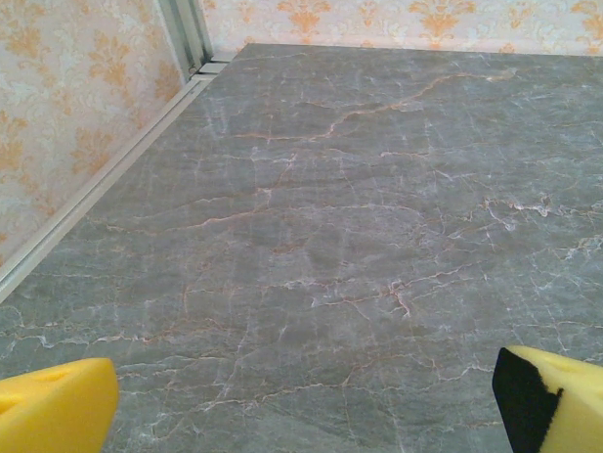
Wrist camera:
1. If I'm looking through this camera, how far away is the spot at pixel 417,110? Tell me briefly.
The distance between the lens and the spot at pixel 417,110 is 12.6 inches.
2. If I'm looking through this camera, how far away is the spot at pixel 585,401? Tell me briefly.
The distance between the lens and the spot at pixel 585,401 is 2.6 inches.
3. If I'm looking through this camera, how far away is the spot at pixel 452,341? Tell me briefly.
The distance between the lens and the spot at pixel 452,341 is 7.2 inches.
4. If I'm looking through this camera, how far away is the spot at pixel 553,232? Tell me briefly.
The distance between the lens and the spot at pixel 553,232 is 8.7 inches.
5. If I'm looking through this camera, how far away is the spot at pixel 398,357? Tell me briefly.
The distance between the lens and the spot at pixel 398,357 is 7.1 inches.
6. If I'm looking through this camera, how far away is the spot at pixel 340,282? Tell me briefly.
The distance between the lens and the spot at pixel 340,282 is 8.4 inches.
